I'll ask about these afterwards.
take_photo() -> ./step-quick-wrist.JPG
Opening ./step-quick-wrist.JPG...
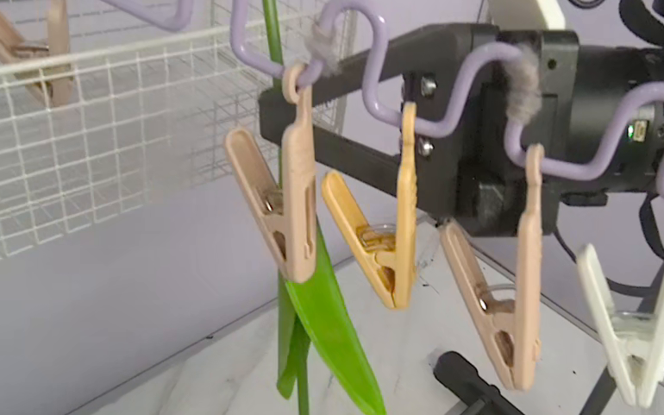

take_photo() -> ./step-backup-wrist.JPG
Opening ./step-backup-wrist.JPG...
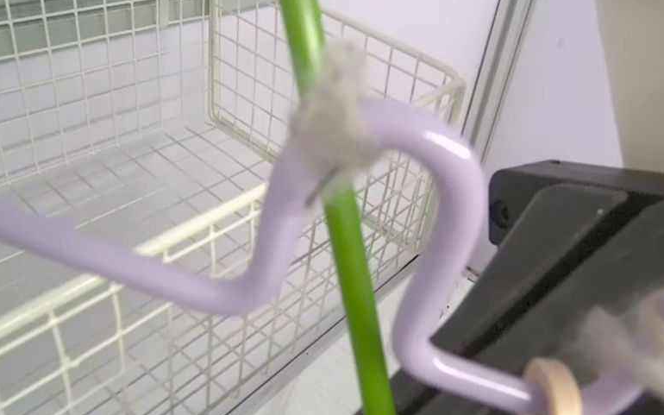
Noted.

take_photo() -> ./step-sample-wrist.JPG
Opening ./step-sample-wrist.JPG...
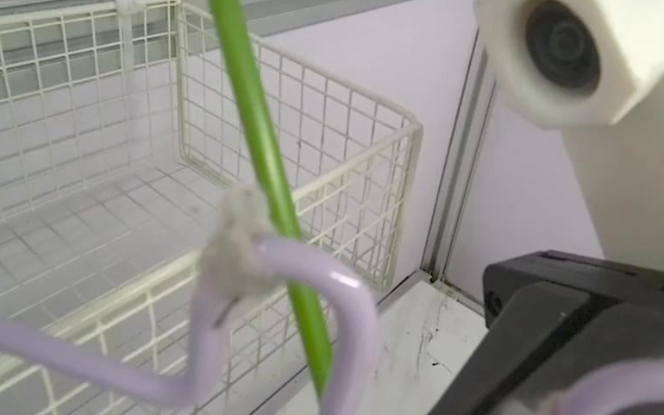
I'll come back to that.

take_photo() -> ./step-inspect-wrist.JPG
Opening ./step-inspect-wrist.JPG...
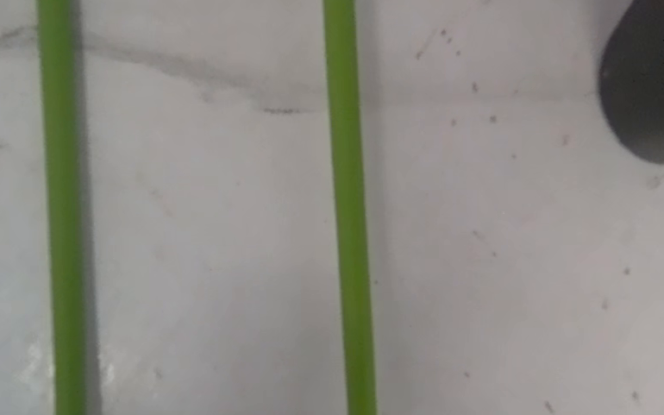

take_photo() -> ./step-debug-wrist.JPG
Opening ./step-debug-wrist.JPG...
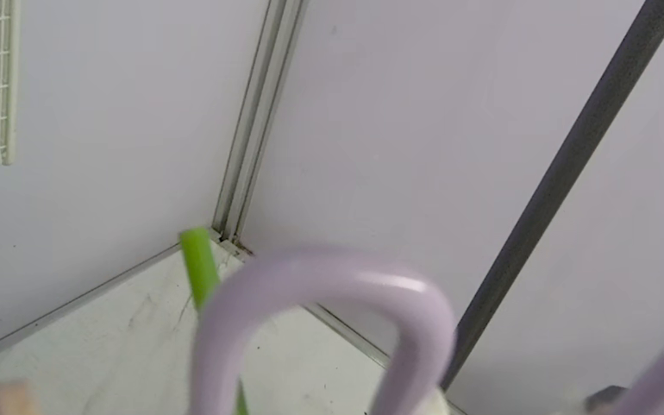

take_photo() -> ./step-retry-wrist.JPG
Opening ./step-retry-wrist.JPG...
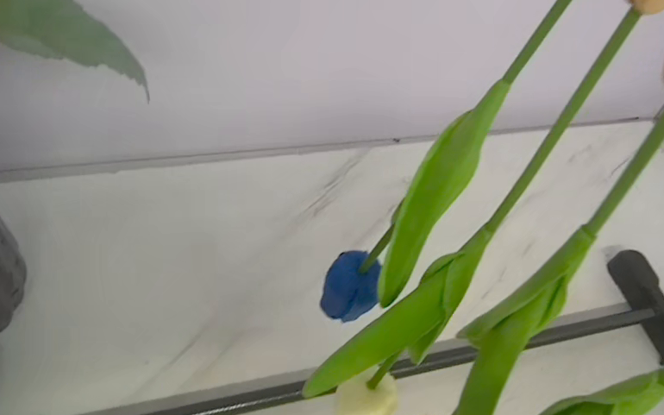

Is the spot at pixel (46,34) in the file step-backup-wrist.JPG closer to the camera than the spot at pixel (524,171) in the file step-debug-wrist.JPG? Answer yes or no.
yes
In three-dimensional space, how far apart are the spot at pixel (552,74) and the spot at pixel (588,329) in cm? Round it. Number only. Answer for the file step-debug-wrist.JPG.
26
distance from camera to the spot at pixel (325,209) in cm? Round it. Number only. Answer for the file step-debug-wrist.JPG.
74
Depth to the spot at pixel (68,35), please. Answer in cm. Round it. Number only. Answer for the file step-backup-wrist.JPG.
26
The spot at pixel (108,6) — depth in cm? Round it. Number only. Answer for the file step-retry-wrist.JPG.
45
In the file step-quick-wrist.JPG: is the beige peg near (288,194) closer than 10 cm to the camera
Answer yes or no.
no
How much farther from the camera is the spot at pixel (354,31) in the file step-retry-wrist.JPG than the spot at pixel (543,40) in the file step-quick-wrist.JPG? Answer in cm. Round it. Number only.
35
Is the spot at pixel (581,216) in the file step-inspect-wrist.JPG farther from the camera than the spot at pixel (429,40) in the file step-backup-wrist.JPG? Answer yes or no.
no
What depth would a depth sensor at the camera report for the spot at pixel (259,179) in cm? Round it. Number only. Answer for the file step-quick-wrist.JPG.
23
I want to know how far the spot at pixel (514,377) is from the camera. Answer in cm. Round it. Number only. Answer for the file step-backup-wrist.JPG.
9
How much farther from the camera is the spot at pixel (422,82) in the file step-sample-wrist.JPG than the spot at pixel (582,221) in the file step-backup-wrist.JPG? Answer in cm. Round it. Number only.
49
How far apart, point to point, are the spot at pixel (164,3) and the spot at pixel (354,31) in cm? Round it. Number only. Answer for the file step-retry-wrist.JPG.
17
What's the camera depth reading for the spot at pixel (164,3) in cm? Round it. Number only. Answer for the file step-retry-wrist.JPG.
47
